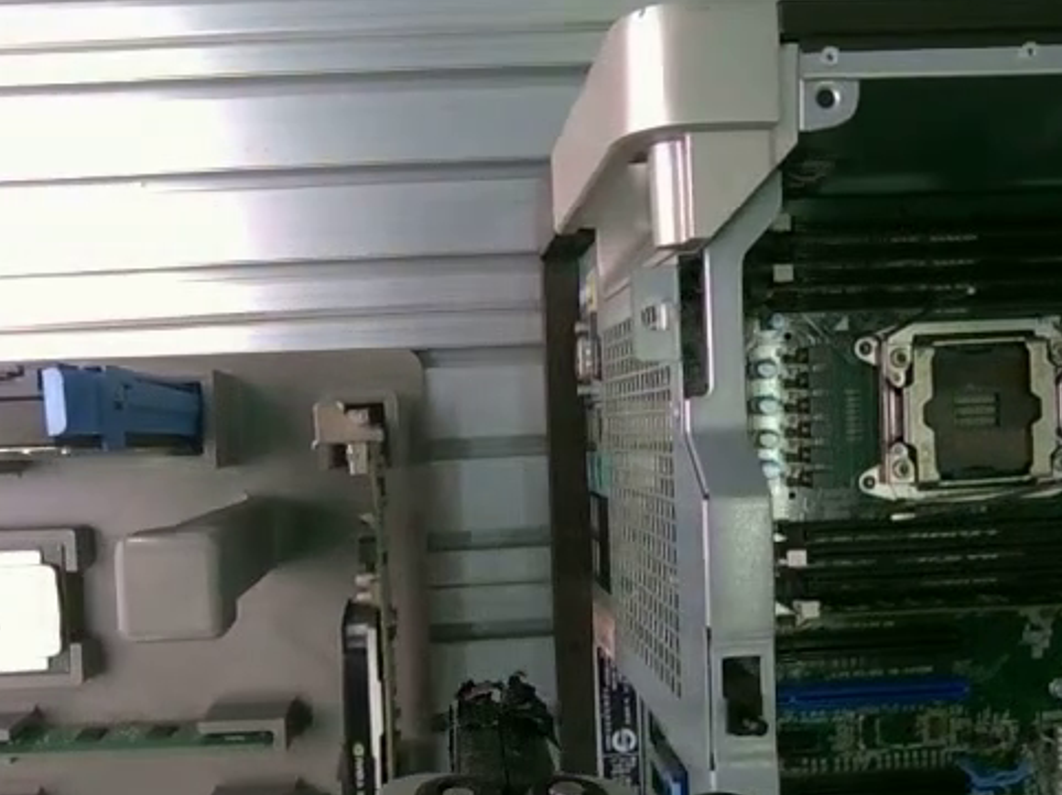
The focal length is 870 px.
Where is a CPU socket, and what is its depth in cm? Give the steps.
Location: (979, 421)
Edge pixels: (971, 322), (978, 496)
Span in the image = sqrt((978 - 971)^2 + (496 - 322)^2) = 174 px
Physical span ≈ 7.3 cm
Distance from the camera = focal length * physical span / span in the image = 870 * 7.3 / 174 = 36.5 cm
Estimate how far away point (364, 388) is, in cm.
36.9
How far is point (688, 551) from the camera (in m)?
0.225
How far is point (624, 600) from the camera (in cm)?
30.5
